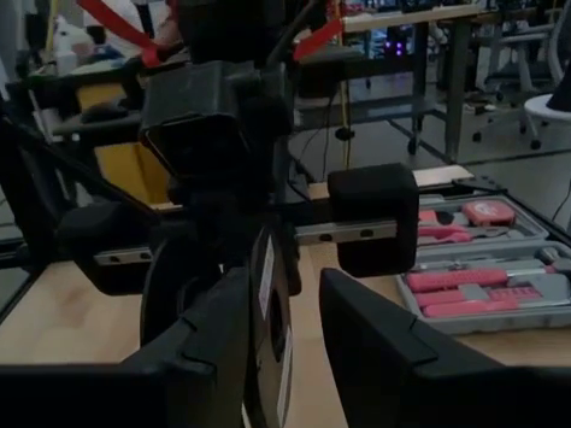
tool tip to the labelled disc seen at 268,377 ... 1.4 inches.
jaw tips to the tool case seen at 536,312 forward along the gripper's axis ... 8.6 inches.
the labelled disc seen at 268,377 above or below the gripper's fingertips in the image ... Below.
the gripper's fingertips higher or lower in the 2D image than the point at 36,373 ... Higher.
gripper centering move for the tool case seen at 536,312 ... 10.3 inches to the right; 6.2 inches down.
